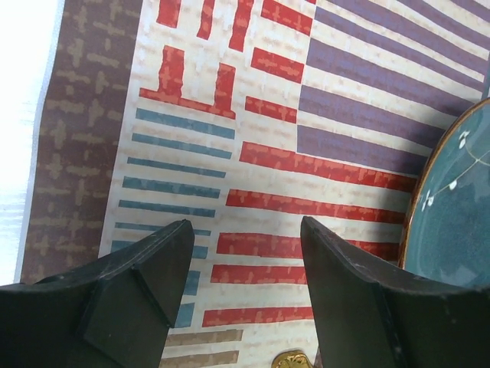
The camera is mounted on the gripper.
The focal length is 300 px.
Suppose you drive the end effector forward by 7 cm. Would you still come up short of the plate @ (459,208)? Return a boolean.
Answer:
false
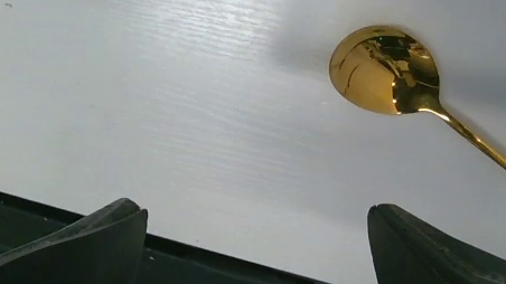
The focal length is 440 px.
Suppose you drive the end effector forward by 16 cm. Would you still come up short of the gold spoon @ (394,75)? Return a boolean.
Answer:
false
